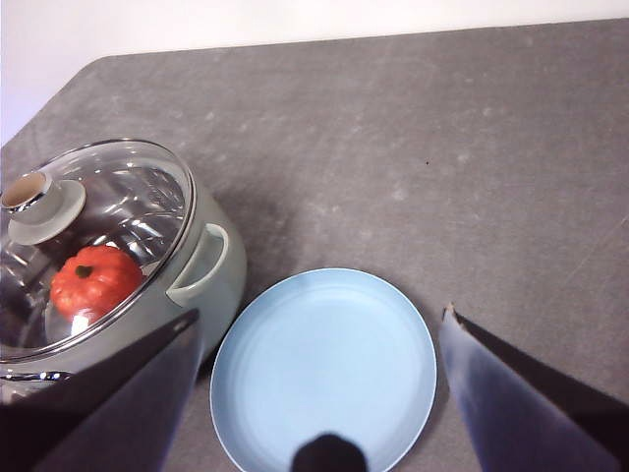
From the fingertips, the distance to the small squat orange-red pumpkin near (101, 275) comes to 33.6cm.
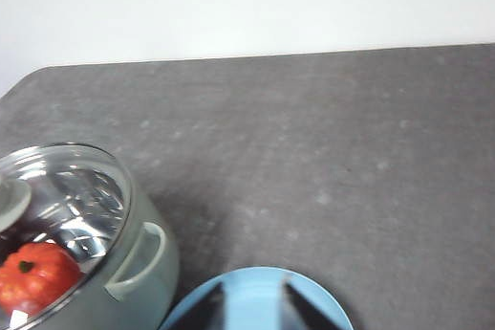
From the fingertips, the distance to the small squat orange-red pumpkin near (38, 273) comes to 34.6cm.
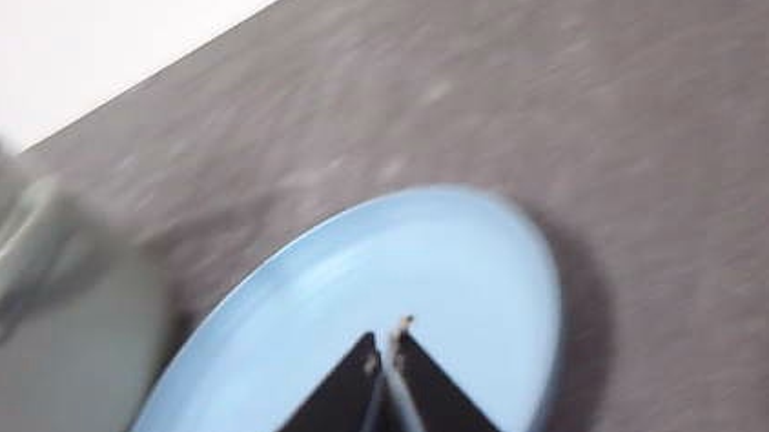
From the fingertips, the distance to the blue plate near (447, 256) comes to 21.4cm.
